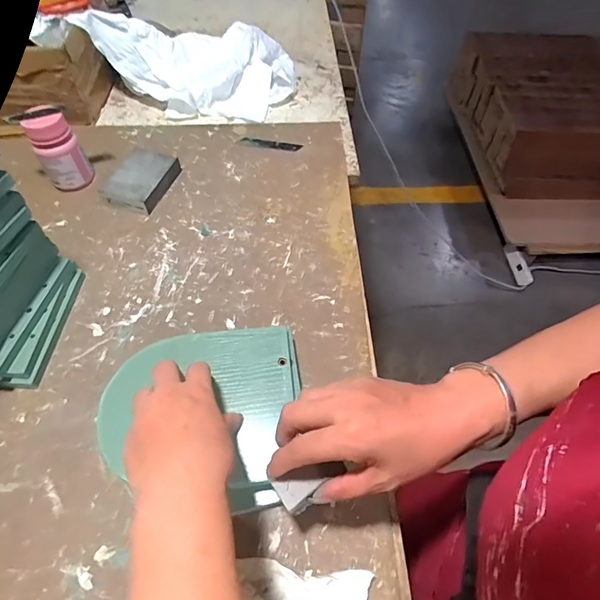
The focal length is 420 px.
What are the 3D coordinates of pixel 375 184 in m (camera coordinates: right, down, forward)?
(0.362, -0.553, 2.006)

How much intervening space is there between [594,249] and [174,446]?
1844mm

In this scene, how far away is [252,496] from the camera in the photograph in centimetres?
36.5

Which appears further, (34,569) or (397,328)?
(397,328)

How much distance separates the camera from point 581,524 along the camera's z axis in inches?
6.29

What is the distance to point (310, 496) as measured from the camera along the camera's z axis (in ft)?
1.023

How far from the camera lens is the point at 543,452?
22.0 cm

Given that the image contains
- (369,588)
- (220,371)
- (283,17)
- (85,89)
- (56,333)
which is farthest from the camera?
(283,17)

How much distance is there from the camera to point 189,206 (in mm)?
595

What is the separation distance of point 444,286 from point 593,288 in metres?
0.574

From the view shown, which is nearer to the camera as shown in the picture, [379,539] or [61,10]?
[379,539]

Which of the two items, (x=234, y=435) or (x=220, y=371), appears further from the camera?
(x=220, y=371)

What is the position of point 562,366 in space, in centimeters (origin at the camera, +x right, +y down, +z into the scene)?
(19.2, 4.8, 30.6)

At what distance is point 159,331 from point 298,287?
16.8 cm

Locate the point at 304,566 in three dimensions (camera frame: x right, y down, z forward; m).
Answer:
(0.004, 0.218, 0.342)

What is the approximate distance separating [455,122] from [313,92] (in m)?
1.734

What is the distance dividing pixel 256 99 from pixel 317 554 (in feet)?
2.380

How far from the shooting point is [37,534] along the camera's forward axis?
35.6 centimetres

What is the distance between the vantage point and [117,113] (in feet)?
2.499

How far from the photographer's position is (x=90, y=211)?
1.920 feet

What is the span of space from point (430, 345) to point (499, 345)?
22.9cm

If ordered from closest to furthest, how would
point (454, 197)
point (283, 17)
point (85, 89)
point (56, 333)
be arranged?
point (56, 333) < point (85, 89) < point (283, 17) < point (454, 197)

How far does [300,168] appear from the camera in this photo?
64.2 cm
